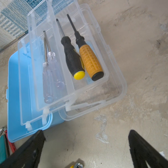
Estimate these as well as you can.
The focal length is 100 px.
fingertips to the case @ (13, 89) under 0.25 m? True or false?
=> False.
